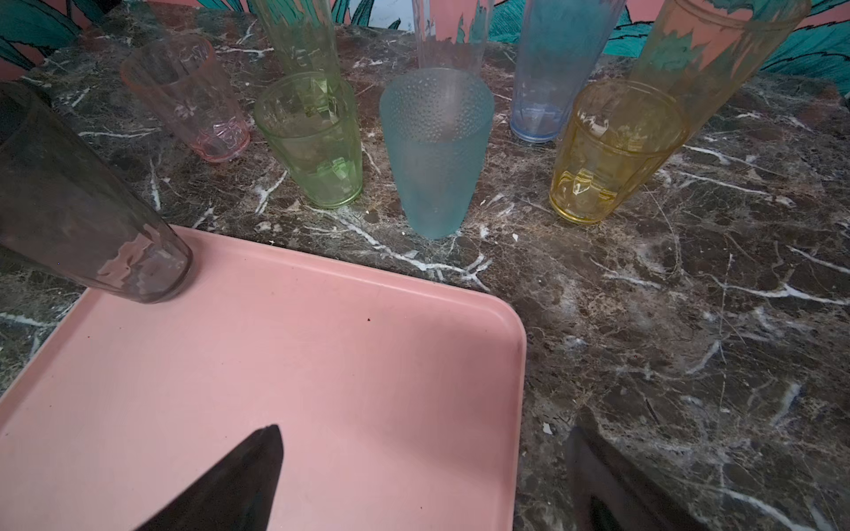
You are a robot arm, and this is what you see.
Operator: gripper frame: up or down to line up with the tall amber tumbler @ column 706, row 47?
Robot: For pointing at the tall amber tumbler @ column 706, row 47, the required vertical shift in the gripper's frame is up.
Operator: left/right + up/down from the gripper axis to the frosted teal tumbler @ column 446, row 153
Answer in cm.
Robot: Move the gripper 2.0 centimetres to the right and 6.5 centimetres up.
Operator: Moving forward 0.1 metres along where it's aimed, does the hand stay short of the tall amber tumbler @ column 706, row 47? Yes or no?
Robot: Yes
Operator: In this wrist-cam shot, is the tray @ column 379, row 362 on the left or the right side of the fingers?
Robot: Left, no doubt.
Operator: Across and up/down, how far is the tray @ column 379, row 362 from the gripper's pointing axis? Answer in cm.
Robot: The in-plane displacement from the gripper axis to the tray @ column 379, row 362 amounts to 3.1 centimetres to the left and 7.9 centimetres down.
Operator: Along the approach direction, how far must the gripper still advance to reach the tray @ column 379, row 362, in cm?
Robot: Something like 12.3 centimetres.
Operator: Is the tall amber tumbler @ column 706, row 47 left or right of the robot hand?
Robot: Right.
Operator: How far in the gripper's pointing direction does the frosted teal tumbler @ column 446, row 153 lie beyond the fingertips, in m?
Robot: Close to 0.149 metres.
